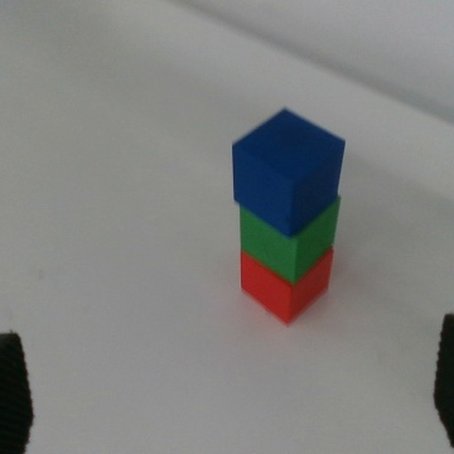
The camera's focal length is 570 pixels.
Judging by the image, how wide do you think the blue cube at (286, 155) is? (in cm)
around 7.2 centimeters
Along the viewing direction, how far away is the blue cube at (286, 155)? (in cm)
around 34.1 centimeters
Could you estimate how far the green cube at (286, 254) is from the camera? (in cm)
around 37.8 centimeters
